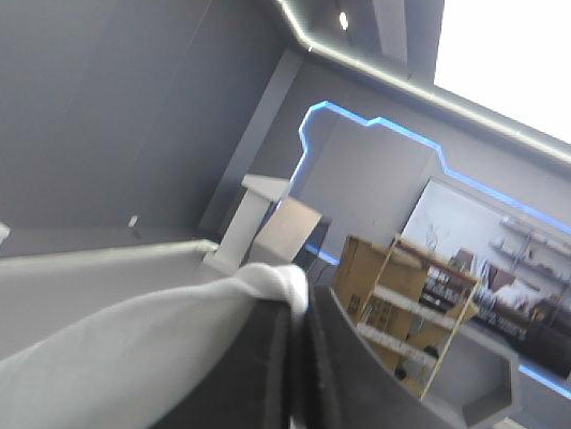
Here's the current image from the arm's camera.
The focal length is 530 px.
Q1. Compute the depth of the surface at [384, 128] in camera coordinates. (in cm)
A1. about 599.1cm

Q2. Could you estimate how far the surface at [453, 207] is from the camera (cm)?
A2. about 562.8cm

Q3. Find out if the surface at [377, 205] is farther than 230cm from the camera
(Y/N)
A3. Y

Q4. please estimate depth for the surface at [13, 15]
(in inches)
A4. about 121.6in

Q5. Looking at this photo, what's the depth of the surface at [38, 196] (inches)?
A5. about 158.4in

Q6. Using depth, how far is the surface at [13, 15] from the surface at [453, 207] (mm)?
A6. about 4371mm

